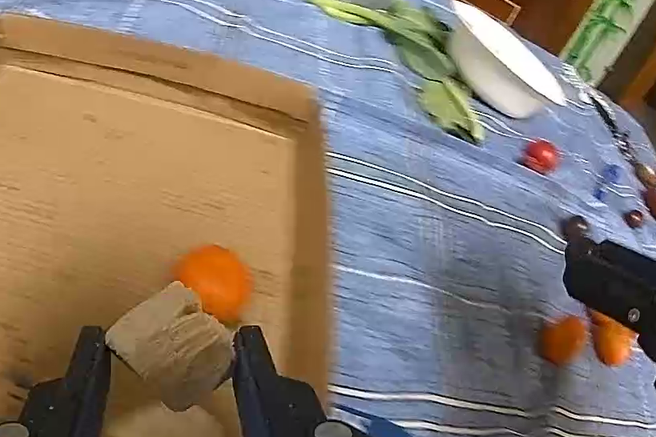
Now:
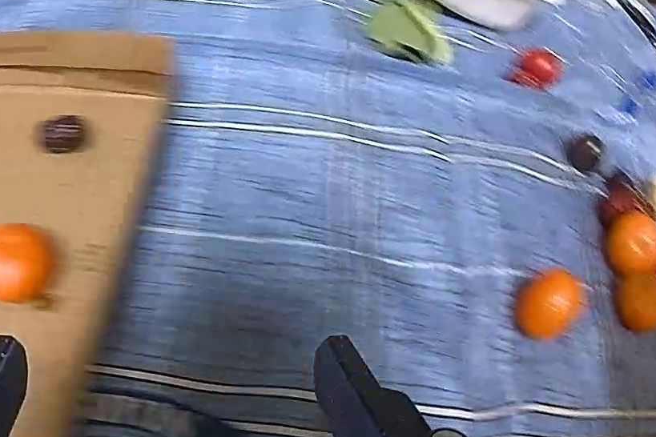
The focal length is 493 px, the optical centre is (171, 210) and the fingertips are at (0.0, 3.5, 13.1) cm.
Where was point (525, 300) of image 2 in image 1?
[548, 336]
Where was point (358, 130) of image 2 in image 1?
[432, 193]
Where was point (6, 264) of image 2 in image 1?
[218, 286]
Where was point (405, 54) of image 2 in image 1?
[457, 132]
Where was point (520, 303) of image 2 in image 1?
[545, 337]
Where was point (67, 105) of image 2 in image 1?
[198, 126]
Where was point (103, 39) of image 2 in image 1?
[248, 72]
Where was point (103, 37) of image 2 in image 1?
[247, 70]
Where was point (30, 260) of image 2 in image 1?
[235, 283]
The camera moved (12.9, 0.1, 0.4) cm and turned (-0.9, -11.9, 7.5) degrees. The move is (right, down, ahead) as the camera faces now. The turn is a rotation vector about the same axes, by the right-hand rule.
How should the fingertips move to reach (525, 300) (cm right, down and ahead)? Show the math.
In image 1: (548, 336)
Lens distortion: too large to triangulate
Depth ≈ 17.4 cm
Right of the camera ≈ 15.6 cm
Down from the camera ≈ 4.0 cm
Offset = (right, down, depth) − fingertips = (15.6, 4.0, 17.4) − (0.0, 3.5, 13.1) = (15.6, 0.5, 4.3) cm
Would the fingertips close on that exact spot? no
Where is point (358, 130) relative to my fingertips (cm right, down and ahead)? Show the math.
In image 1: (432, 193)
Lens distortion: too large to triangulate
Depth ≈ 25.4 cm
Right of the camera ≈ 10.2 cm
Down from the camera ≈ -4.4 cm
Offset = (right, down, depth) − fingertips = (10.2, -4.4, 25.4) − (0.0, 3.5, 13.1) = (10.2, -7.9, 12.3) cm
Would the fingertips close on that exact spot? no
